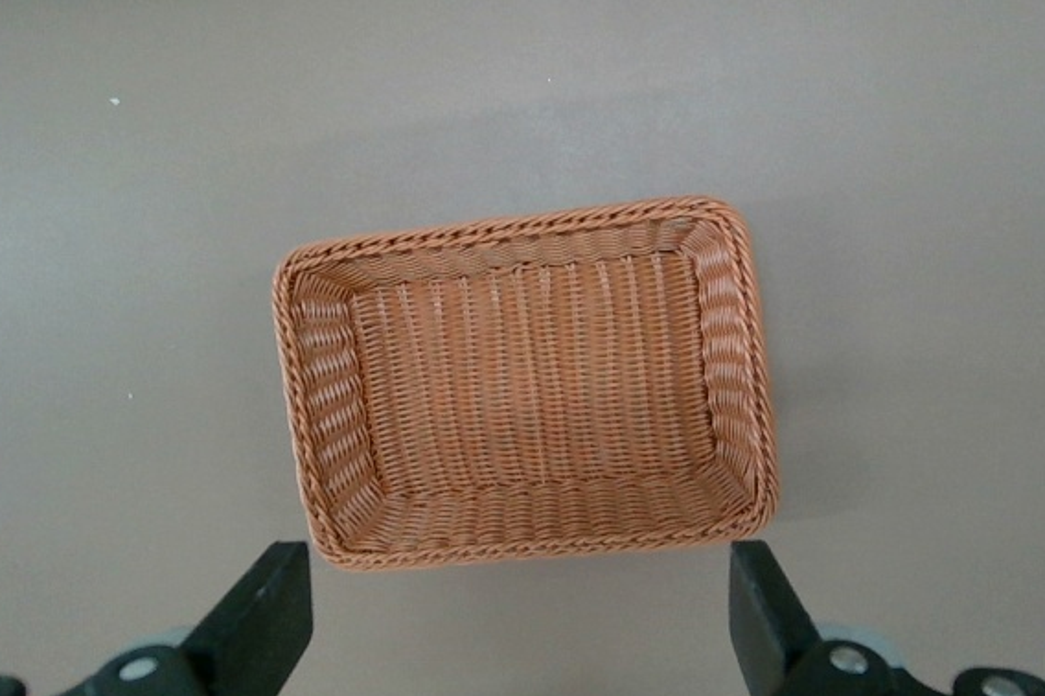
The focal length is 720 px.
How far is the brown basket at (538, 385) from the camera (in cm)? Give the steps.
Actual span ≈ 33.0 cm
Opposite edges: (291, 419), (764, 361)
Span in pixels = √((764 − 291)² + (419 − 361)²) = 477 px
Depth = focal length × actual span ÷ span in pixels = 720 × 33.0 ÷ 477 = 49.8 cm
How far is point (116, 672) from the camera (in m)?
0.101
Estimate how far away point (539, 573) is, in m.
0.569
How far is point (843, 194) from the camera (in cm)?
53.2
